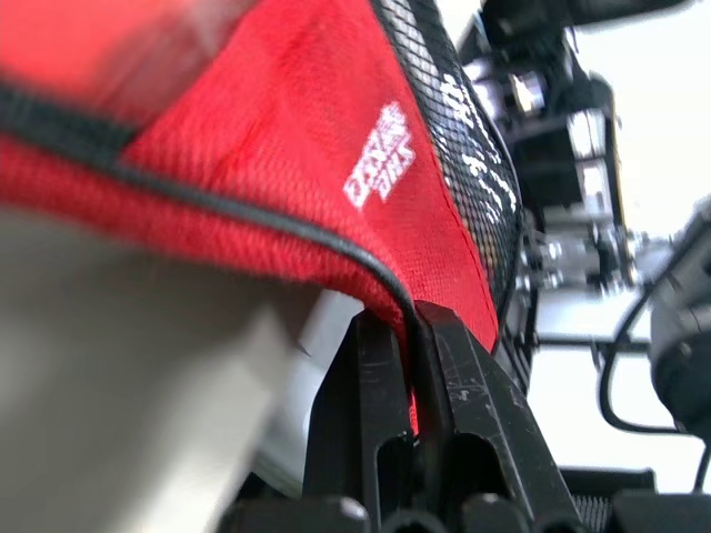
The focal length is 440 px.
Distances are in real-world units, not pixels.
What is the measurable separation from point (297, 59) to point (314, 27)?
13mm

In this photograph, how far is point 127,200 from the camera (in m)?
0.067

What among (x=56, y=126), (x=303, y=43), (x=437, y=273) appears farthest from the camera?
(x=437, y=273)

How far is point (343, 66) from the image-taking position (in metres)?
0.099

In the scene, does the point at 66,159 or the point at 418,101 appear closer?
the point at 66,159

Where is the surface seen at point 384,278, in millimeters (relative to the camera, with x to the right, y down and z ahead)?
(5, 2, 77)

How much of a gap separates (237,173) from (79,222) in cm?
2.8

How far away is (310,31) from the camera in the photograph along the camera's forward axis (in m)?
0.091

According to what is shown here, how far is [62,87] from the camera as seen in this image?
7.2 cm

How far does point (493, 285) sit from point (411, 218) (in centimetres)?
6.4

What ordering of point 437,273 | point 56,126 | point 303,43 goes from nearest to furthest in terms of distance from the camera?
point 56,126
point 303,43
point 437,273

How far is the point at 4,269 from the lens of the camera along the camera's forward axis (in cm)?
8.4

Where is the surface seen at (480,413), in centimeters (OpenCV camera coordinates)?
(1.8, 2.1, 6.3)

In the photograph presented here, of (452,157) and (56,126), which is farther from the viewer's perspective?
(452,157)

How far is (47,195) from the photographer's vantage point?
6.5 cm

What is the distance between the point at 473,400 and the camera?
65mm

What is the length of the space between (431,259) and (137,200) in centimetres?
8.7

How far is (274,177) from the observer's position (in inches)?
2.56

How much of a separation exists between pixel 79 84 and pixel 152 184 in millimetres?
26

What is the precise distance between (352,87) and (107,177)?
0.059m

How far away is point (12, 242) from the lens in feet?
0.277

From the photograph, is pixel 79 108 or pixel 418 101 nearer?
pixel 79 108

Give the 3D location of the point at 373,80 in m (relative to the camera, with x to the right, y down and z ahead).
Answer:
(0.005, -0.047, 0.110)
